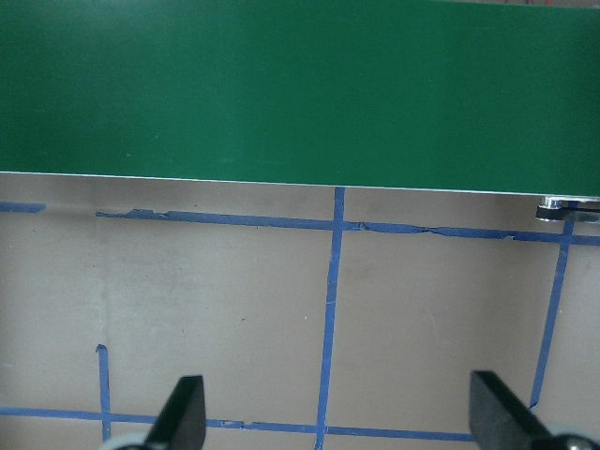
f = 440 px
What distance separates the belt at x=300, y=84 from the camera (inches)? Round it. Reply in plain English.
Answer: The belt at x=300, y=84 lies at roughly 14 inches from the camera.
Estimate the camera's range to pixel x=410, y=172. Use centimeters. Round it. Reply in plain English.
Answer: Seen from the camera, pixel x=410, y=172 lies at a depth of 36 centimeters.
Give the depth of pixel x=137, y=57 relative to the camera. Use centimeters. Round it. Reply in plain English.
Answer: Looking through the camera, pixel x=137, y=57 is about 35 centimeters away.
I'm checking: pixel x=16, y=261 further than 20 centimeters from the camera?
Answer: Yep.
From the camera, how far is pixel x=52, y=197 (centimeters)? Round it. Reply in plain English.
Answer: Pixel x=52, y=197 has a depth from the camera of 44 centimeters.
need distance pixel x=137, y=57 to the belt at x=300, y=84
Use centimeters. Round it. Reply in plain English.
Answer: The 3D distance between pixel x=137, y=57 and the belt at x=300, y=84 comes to 13 centimeters.
